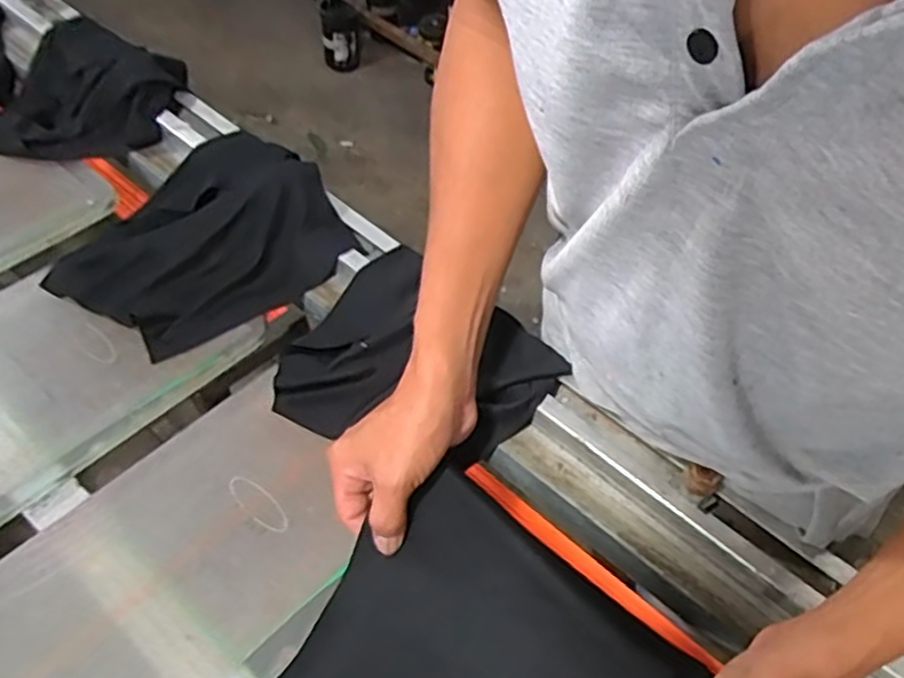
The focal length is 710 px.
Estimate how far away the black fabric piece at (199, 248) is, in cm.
62.9
